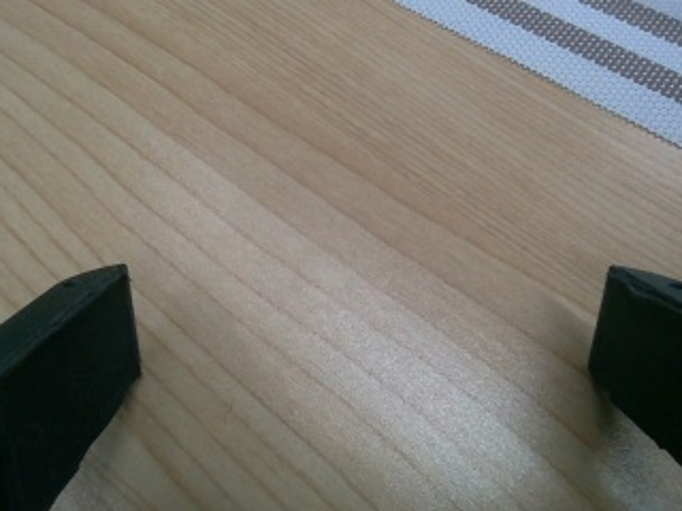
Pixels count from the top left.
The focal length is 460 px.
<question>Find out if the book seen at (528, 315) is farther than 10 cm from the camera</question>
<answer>I can't spot any book.</answer>
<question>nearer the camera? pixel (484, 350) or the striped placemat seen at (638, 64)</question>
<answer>Pixel (484, 350).</answer>
